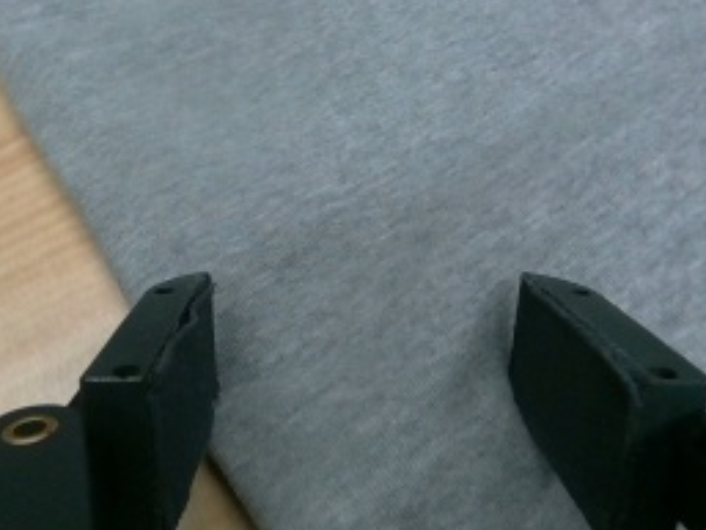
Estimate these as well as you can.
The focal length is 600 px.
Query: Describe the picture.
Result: A close-up shows grey fabric lying on a light wooden surface, with two dark gripper jaws at the bottom edge.
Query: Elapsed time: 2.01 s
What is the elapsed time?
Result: The elapsed time is 2.01 s.
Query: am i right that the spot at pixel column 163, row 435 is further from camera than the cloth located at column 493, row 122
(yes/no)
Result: no
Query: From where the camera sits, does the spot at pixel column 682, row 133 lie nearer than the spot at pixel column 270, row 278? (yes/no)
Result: no
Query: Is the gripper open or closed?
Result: The gripper is open.
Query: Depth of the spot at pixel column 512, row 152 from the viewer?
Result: roughly 12.0 centimeters
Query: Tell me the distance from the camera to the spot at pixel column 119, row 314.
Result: roughly 10.9 centimeters
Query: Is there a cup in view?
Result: No, there is no cup in view.
